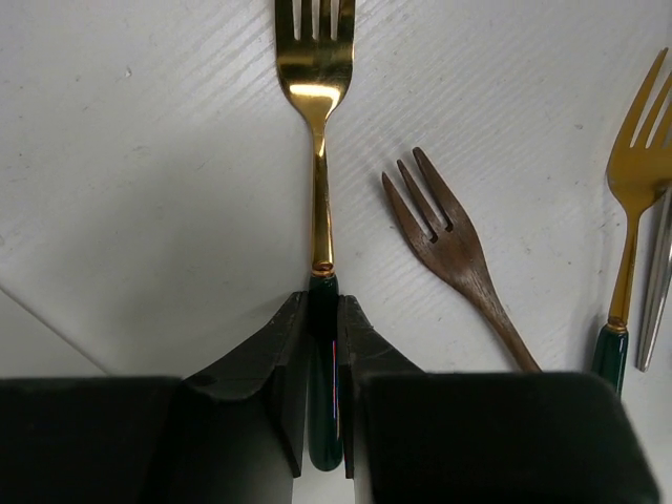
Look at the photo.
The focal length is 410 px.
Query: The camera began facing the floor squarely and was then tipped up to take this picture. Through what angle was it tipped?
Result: 20 degrees
